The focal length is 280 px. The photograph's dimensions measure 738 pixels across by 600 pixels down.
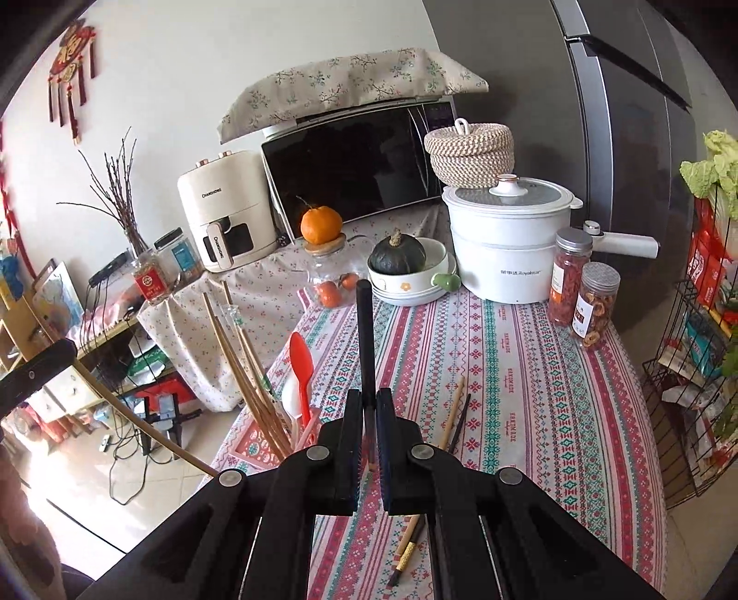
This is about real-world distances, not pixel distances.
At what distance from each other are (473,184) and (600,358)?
35.2 cm

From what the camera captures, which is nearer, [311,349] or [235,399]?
[311,349]

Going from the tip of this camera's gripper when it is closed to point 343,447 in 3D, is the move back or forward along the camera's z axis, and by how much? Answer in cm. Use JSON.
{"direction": "back", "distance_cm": 4.7}

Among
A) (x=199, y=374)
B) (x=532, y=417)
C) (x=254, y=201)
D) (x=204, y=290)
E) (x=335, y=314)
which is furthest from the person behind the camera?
(x=199, y=374)

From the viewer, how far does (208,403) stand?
791 mm

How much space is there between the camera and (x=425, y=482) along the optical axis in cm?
7.1

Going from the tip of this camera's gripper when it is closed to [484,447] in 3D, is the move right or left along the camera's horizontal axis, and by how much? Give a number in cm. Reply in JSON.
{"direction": "right", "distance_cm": 12.6}

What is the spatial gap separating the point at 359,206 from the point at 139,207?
78.6cm

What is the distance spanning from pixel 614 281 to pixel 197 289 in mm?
863

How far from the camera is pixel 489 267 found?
412 millimetres

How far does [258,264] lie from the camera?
66.6 centimetres

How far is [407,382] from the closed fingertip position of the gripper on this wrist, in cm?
26.3

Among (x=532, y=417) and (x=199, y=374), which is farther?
(x=199, y=374)

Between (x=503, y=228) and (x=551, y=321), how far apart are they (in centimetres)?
17.2

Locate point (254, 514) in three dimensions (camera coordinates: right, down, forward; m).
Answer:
(-0.032, 0.052, 0.061)

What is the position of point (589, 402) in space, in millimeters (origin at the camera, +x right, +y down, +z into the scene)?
(274, 97, 270)

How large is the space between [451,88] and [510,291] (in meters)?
0.469

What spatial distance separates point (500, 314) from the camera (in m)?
0.439

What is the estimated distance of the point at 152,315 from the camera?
64.0 centimetres

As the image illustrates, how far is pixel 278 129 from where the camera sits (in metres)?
0.459

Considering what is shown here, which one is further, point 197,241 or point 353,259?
point 197,241

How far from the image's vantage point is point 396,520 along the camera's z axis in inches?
9.42

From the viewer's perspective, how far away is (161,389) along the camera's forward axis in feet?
2.671

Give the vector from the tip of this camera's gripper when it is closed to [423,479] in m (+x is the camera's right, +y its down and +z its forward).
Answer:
(0.014, 0.008, -0.057)

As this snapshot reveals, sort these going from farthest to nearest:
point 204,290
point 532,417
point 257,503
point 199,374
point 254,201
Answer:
point 199,374 → point 204,290 → point 254,201 → point 532,417 → point 257,503

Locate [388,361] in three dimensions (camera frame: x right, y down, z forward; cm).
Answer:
(2.6, 5.4, 42.2)

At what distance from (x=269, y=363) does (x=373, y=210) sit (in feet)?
1.564
